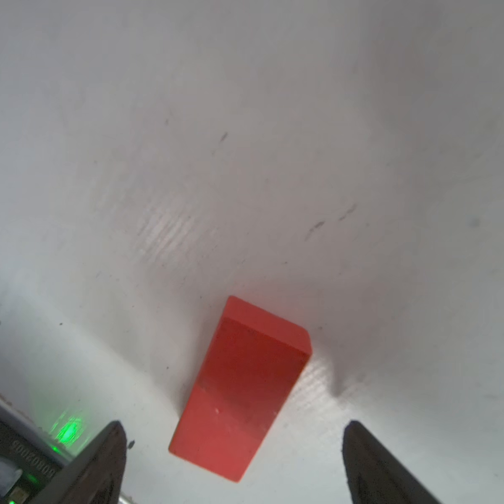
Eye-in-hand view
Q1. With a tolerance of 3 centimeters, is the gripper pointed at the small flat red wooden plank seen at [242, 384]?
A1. Yes

